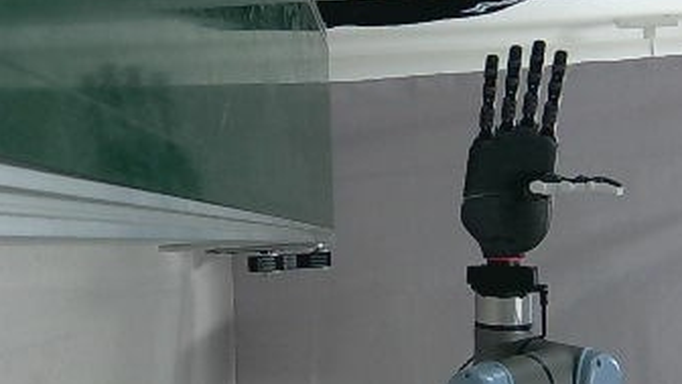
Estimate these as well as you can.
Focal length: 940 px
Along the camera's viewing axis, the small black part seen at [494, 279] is 1.157 m out.
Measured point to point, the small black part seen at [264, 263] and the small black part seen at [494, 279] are 0.300 m apart.
